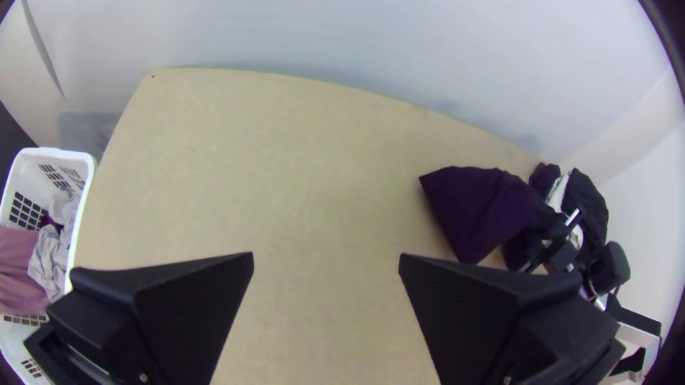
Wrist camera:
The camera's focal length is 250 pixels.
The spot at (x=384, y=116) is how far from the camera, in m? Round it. 0.45
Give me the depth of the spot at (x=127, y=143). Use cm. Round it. 31
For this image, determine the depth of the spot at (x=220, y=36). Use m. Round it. 0.35
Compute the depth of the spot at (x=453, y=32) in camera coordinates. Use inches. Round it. 13
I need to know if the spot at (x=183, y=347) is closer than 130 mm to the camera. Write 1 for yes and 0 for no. 1
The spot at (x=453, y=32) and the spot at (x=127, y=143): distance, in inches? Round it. 24
